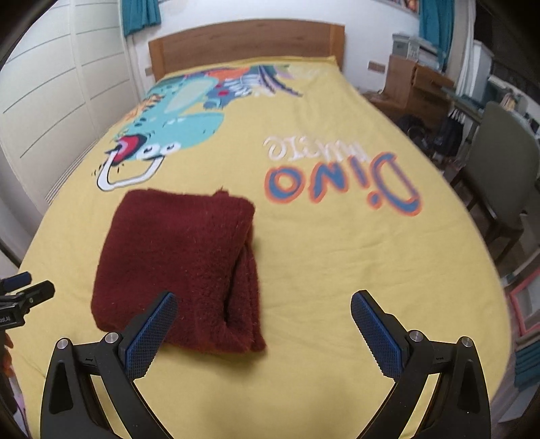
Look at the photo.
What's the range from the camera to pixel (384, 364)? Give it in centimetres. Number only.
6.3
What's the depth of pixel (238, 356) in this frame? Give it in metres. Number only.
0.227
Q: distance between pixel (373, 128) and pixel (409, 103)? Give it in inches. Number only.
41.9
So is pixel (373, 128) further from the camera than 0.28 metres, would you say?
yes
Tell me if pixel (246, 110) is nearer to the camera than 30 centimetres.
no
